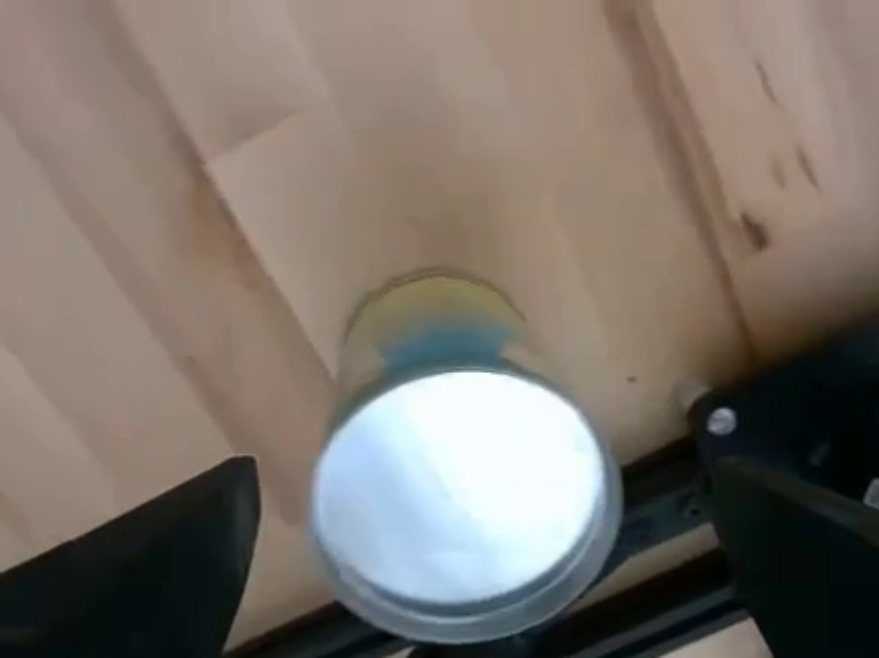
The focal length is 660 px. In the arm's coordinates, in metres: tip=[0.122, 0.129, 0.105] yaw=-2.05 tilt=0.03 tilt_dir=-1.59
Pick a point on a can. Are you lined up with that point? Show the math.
Can: at (466, 509)
Spot straight below the gripper: (481, 426)
Gap right in the image ~ -0.002 m
Gap up in the image ~ -0.018 m
Image right, in the arm's axes = (cos(yaw), sin(yaw)) = (cos(-2.05), sin(-2.05)) = (-0.461, -0.887)
Image up, in the arm's axes = (-sin(yaw), cos(yaw)) = (0.887, -0.461)
Move = gap right * image right + gap up * image up = -0.002 * (-0.461, -0.887) + (-0.018) * (0.887, -0.461) = (-0.015, 0.010) m
Goal = tip + move = (0.122, 0.129) + (-0.015, 0.010) = (0.107, 0.139) m
Distance to move = sqrt((-0.015)**2 + 0.010**2) = 0.018 m
Lined up (within 0.02 m)? 0.018 < 0.02, so yes
